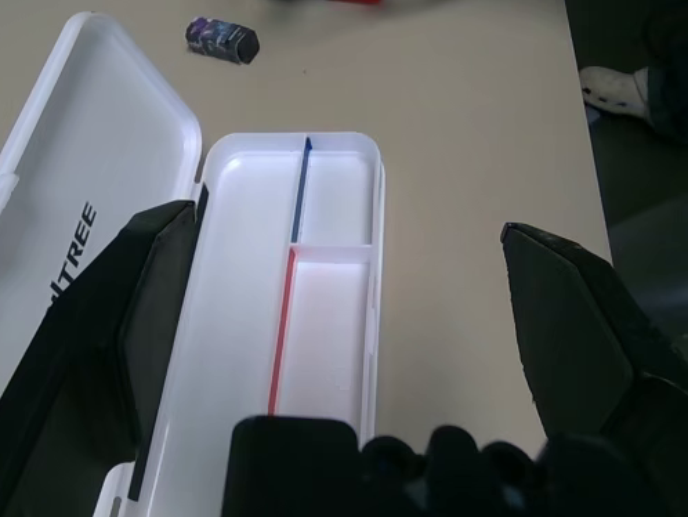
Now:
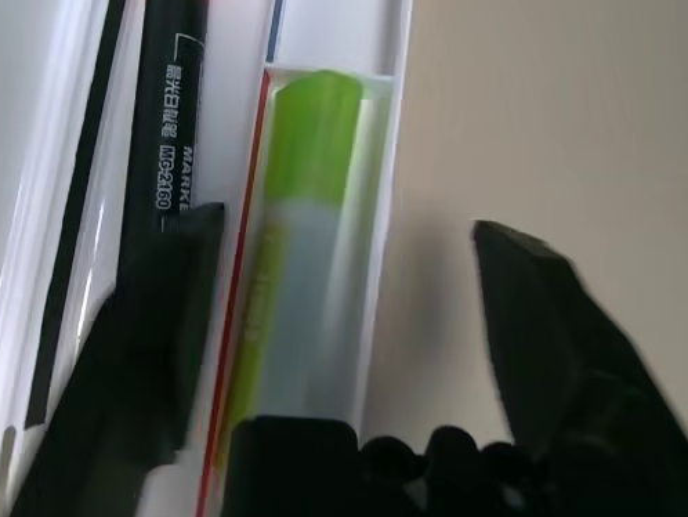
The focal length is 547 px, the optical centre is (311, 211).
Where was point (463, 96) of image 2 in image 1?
[423, 254]
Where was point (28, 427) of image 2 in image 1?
[128, 501]
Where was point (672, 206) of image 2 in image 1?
hidden
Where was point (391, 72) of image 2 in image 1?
[371, 242]
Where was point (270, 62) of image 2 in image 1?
[294, 243]
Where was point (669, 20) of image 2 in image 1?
[554, 195]
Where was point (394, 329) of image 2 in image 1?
[390, 417]
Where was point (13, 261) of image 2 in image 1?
hidden
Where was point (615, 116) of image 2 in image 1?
hidden
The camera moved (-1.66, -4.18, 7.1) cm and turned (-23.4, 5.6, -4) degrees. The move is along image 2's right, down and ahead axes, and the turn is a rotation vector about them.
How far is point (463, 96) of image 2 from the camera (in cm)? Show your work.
Match in image 1: (423, 254)
Lens distortion: small
With the camera's turn undone = (423, 254) rotated by (23.4, -5.6, 4) degrees = (376, 31)
Shift in x = 376 − 463 = -87 px
Pixels from centre = 376 − 311 = 65 px
Depth = (focal length × move right − pixels from centre × move ahead) / shift = (547 × (-1.66) − 65 × 7.1) / (-87) = (-908.02 − 461.5) / (-87) = -1369.52 / (-87) = 15.7 cm
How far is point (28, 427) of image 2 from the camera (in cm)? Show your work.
Match in image 1: (128, 501)
Lens distortion: small
With the camera's turn undone = (128, 501) rotated by (23.4, -5.6, 4) degrees = (79, 246)
Shift in y = 246 − 427 = -181 px
Pixels from centre = 246 − 211 = 35 px
Depth = (focal length × move down − pixels from centre × move ahead) / shift = (547 × (-4.18) − 35 × 7.1) / (-181) = (-2286.46 − 248.5) / (-181) = -2534.96 / (-181) = 14.0 cm
